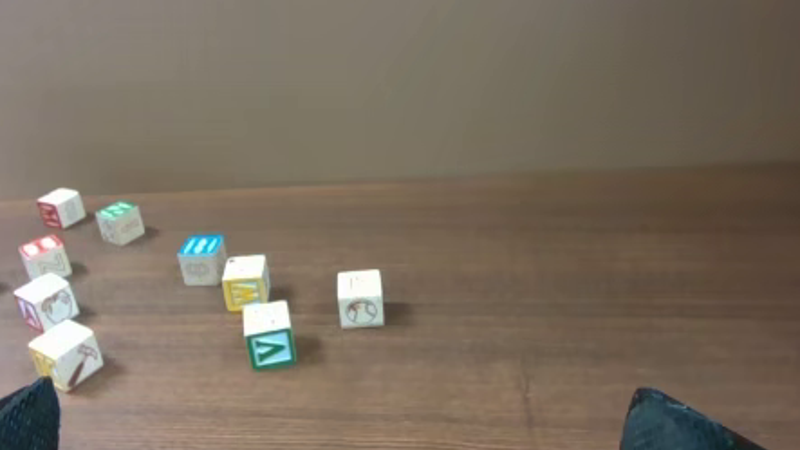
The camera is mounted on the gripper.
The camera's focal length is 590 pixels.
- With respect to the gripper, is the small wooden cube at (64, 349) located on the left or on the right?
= left
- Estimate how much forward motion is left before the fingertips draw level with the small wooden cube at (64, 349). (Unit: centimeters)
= 22.3
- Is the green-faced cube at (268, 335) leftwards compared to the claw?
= Yes
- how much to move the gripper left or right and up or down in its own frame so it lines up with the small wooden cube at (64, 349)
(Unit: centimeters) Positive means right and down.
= [-17.7, 16.7]
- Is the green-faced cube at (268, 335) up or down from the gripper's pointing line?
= down
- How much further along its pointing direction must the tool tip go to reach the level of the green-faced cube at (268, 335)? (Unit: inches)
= 9.0
